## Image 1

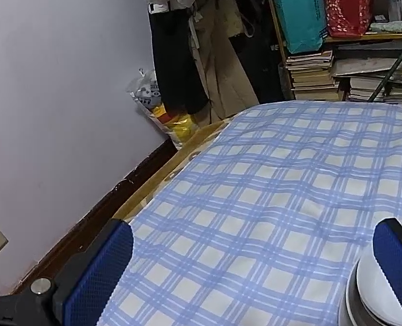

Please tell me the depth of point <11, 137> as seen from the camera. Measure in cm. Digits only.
94.1
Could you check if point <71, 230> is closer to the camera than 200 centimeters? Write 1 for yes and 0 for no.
1
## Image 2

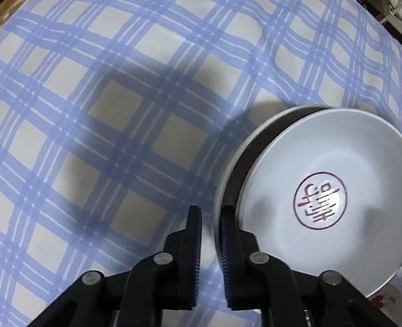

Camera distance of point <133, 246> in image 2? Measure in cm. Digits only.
14.3
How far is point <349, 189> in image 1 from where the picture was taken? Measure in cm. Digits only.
39.0
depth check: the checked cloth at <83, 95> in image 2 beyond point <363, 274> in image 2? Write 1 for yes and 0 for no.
1
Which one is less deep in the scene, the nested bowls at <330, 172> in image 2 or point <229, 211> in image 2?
point <229, 211> in image 2
